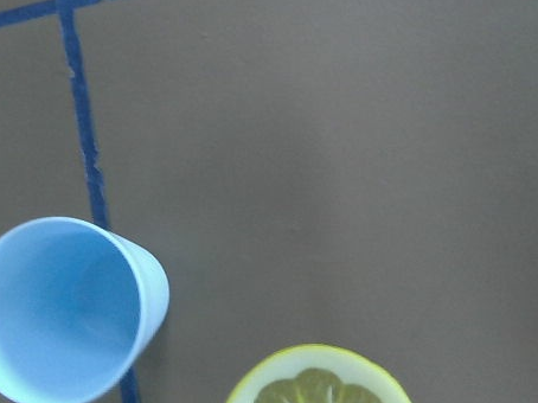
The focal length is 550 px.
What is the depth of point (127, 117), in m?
0.323
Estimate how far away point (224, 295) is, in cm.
30.4
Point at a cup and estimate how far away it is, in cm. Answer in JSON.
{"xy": [66, 300], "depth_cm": 29.6}
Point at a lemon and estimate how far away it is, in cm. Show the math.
Location: (303, 379)
Edge pixels: (229, 397), (407, 397)
Span in pixels = 407 - 229 = 178 px
True span ~ 4.6 cm
Depth = focal length * true span / span in pixels = 550 * 4.6 / 178 = 14.2 cm
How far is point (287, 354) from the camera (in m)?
0.151
